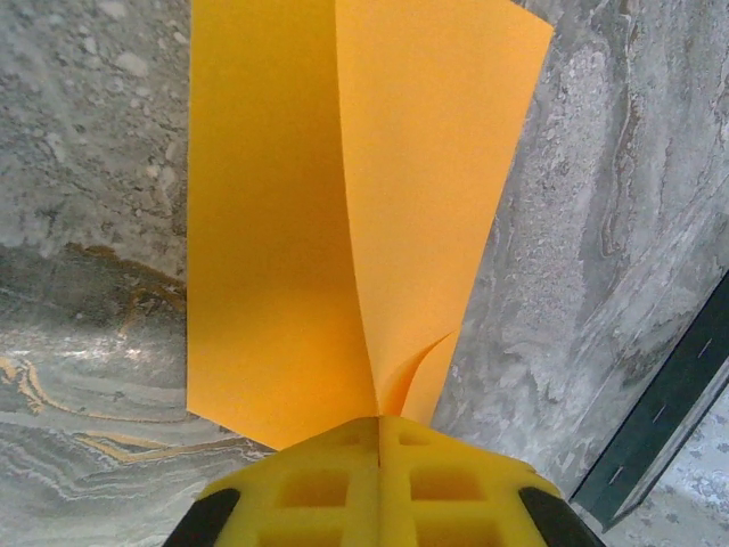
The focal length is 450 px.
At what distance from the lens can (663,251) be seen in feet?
0.932

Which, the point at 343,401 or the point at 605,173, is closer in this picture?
the point at 343,401

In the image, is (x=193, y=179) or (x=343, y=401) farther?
(x=343, y=401)

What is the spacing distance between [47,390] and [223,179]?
0.053 m

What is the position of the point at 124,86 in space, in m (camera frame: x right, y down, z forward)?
(-0.039, -0.030, 0.071)

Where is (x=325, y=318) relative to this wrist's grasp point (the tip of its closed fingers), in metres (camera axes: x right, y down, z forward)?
(-0.013, -0.024, 0.022)

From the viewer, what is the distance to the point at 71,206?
0.074m

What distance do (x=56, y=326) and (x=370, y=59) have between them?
0.263ft

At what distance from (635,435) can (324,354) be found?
0.476 metres

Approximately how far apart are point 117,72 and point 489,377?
0.187m

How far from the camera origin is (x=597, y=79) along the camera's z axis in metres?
0.150

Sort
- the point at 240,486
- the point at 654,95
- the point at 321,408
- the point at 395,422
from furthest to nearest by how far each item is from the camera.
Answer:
the point at 654,95, the point at 321,408, the point at 395,422, the point at 240,486

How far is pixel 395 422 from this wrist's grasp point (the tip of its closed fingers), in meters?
0.011

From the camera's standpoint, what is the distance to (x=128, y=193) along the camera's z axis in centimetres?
7.8

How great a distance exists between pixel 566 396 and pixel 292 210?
0.270 meters

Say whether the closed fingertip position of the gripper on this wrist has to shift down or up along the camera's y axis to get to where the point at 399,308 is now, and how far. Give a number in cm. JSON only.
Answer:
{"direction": "up", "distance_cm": 2.5}

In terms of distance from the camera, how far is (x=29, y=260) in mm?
73

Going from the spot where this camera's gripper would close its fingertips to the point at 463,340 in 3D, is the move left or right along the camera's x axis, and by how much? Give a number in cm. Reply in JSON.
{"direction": "right", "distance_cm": 3.5}

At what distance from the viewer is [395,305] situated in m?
0.131

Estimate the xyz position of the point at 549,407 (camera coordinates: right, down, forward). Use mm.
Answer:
(117, 87, 289)

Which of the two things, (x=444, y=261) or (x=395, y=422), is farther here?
(x=444, y=261)

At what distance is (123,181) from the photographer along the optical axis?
0.252 feet

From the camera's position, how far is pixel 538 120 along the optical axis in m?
0.141

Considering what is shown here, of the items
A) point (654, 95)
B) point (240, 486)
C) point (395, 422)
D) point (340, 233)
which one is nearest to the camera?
point (240, 486)

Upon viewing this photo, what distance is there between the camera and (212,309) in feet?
0.323

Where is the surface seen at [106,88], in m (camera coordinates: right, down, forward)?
(-0.041, -0.029, 0.069)

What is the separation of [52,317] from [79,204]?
0.022 m
